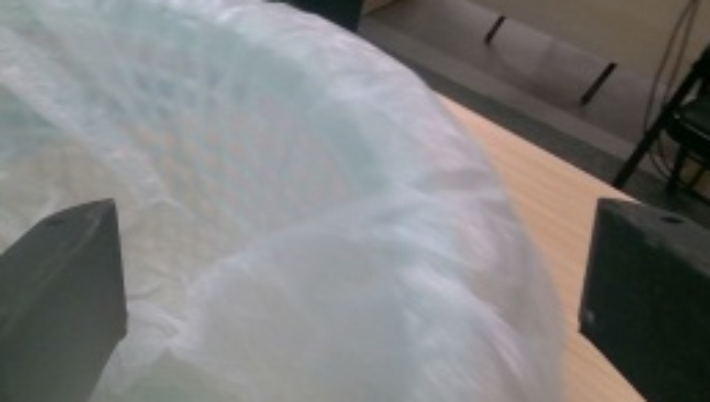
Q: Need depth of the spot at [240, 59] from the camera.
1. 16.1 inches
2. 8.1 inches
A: 2
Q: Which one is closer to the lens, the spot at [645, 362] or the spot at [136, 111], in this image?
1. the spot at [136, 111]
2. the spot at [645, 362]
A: 2
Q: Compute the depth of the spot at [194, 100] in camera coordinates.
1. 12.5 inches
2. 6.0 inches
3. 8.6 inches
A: 3
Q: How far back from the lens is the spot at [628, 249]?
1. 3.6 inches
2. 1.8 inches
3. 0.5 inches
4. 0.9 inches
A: 1
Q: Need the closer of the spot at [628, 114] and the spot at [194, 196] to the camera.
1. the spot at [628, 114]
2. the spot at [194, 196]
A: 2
